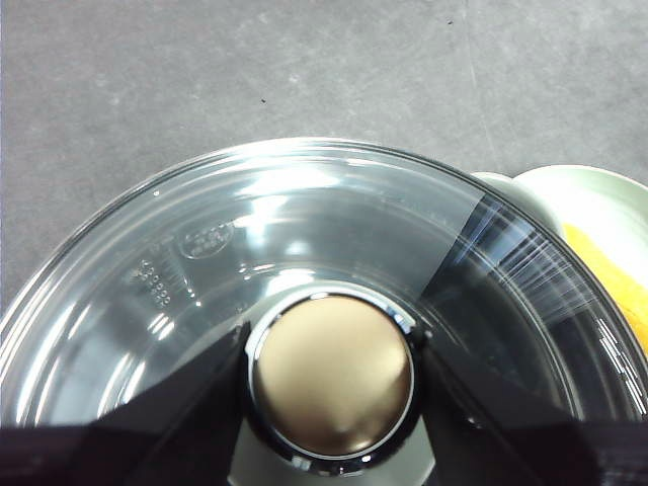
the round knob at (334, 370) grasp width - 1.5 inches
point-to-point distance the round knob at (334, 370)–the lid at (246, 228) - 4.0 inches
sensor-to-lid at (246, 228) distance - 7.7 inches
